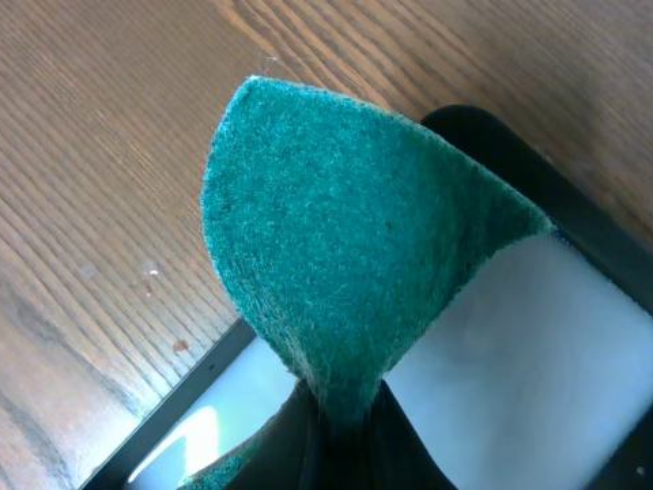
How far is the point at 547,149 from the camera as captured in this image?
234mm

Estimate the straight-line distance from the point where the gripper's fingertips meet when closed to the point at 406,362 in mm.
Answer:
135

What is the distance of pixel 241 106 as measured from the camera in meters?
0.092

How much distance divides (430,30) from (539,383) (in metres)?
0.198

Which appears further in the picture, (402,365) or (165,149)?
(165,149)

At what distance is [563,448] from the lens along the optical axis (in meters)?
0.212

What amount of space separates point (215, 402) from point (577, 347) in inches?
7.26

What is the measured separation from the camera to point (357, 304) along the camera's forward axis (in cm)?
8.0

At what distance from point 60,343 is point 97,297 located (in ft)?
0.098

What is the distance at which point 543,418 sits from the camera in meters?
0.215

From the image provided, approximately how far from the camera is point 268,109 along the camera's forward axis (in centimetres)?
9.1

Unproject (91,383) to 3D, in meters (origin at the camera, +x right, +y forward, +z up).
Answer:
(-0.120, 0.229, -0.071)

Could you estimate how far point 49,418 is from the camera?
0.228 meters

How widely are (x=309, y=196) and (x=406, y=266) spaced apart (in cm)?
2.3

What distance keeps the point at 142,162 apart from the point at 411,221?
0.200 m

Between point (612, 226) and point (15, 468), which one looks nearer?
point (612, 226)

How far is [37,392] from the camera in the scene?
0.230 metres

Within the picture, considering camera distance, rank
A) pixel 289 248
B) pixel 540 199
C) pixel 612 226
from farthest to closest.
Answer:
pixel 540 199, pixel 612 226, pixel 289 248

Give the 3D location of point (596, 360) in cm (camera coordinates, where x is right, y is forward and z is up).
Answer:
(13.7, 21.7, -5.8)

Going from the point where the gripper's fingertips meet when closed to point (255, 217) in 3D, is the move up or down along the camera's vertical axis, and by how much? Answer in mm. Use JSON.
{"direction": "up", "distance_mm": 39}

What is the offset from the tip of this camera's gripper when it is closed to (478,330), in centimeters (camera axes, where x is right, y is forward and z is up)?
(7.5, 12.7, -0.9)

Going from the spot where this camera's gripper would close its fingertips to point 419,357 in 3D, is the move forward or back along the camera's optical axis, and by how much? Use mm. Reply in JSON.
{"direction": "forward", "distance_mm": 127}

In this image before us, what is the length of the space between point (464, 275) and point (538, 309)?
0.538ft

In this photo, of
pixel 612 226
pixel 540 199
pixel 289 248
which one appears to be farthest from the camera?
pixel 540 199

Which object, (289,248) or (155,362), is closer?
(289,248)

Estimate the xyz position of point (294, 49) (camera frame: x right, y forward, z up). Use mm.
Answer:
(-17, 246, 109)

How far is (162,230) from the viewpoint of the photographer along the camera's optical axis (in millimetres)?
237
